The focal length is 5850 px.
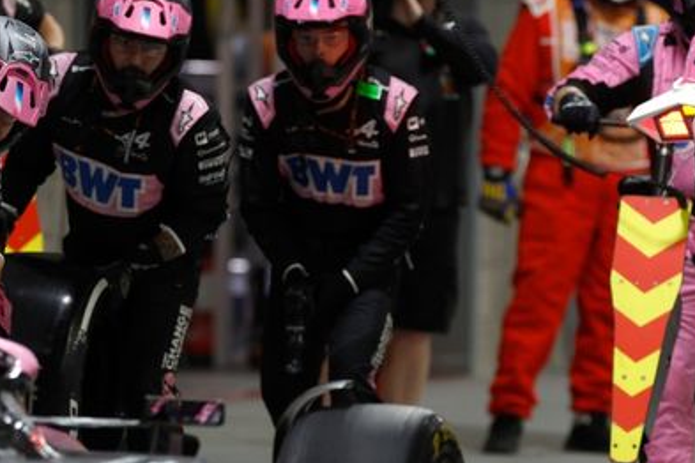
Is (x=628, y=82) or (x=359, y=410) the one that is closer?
(x=359, y=410)

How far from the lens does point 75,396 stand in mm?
17515

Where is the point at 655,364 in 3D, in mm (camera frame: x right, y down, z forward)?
(1056, 458, 20086)

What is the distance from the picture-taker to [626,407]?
1999 cm

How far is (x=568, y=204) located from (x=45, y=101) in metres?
8.88

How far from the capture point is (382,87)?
66.3ft

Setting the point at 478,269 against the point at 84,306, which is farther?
the point at 478,269

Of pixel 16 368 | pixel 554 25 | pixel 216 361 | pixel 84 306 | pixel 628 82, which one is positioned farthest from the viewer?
pixel 216 361

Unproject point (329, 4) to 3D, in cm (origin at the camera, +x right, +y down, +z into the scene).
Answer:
(-6, -77, 1990)

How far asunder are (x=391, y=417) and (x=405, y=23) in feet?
36.4

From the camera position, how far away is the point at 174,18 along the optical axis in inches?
750

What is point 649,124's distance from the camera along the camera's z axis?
63.8ft

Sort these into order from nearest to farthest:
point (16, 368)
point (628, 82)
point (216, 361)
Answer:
1. point (16, 368)
2. point (628, 82)
3. point (216, 361)

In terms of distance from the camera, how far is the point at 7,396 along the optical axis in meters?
13.0

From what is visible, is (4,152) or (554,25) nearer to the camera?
(4,152)

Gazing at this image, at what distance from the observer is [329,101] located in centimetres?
1999

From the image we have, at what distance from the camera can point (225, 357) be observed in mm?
32561

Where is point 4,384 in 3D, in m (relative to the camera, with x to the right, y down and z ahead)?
(-0.76, 0.34, 13.01)

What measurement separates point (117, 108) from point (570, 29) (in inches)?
277

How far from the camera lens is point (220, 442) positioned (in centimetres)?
2618

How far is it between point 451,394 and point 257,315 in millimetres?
1753

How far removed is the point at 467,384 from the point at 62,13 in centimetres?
321

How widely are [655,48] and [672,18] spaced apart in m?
0.29
